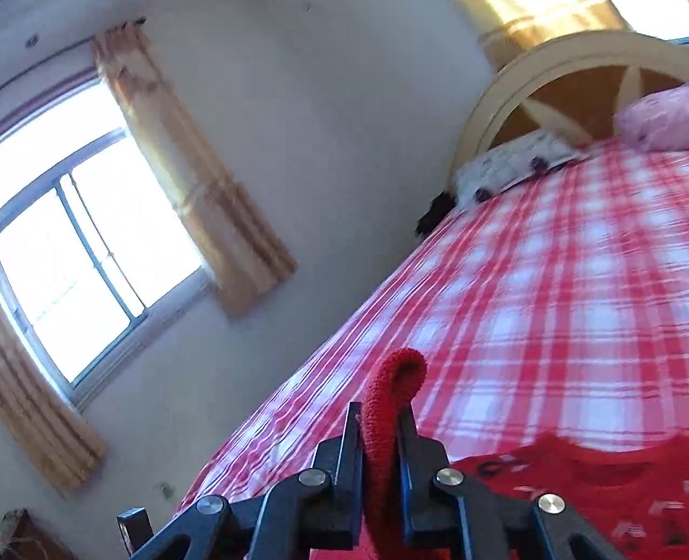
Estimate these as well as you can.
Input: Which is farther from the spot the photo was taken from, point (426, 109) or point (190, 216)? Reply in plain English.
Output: From the camera's viewpoint, the farther of point (426, 109) and point (190, 216) is point (426, 109).
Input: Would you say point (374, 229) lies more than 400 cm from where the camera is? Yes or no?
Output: no
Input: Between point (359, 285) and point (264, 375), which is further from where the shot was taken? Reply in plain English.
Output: Out of point (264, 375) and point (359, 285), the one further from the camera is point (359, 285).
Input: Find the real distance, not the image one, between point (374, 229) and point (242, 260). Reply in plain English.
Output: From point (374, 229) to point (242, 260) it is 91 cm.
